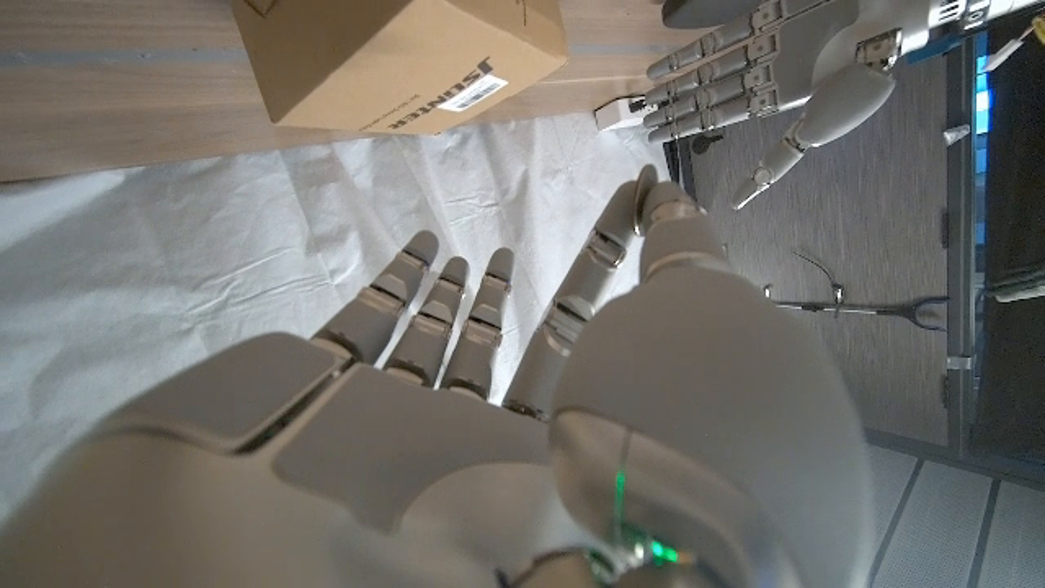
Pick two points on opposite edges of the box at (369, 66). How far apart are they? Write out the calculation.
Actual span ≈ 19.9 cm
Opposite edges: (252, 66), (560, 66)
Span in pixels = 560 − 252 = 308 px
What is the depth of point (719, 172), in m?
1.867
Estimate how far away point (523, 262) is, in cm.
77.1
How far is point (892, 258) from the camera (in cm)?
147.5
